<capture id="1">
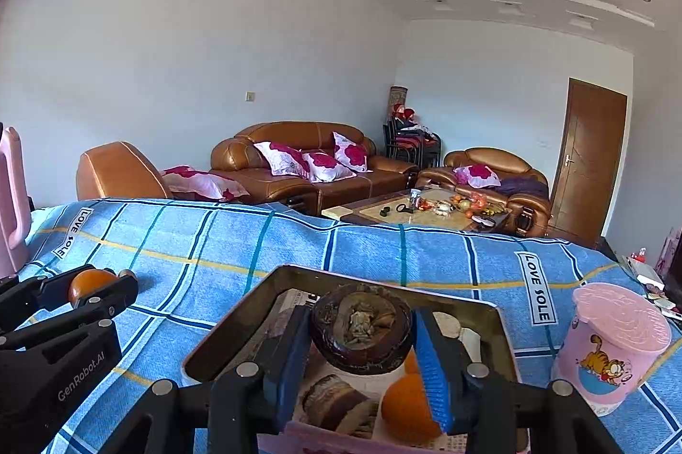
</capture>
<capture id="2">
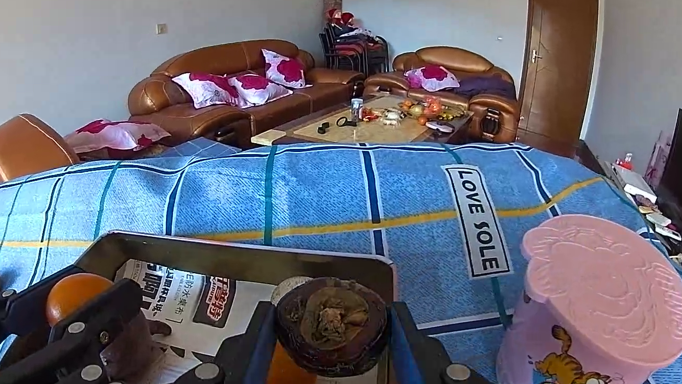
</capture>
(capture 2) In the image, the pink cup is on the right.
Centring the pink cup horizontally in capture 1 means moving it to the left.
